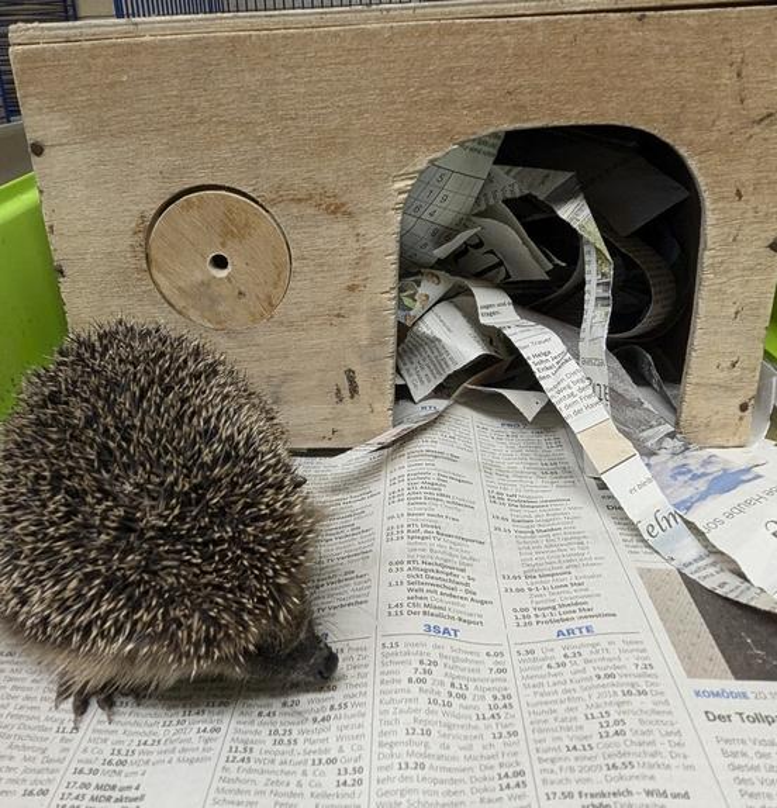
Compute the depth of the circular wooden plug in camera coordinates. It's roughly 45.4 cm from the lens.
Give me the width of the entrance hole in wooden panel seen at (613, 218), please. roughly 12.0 cm
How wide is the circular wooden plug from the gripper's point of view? Best guess: 5.4 cm.
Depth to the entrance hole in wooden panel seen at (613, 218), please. Depth: 51.0 cm.
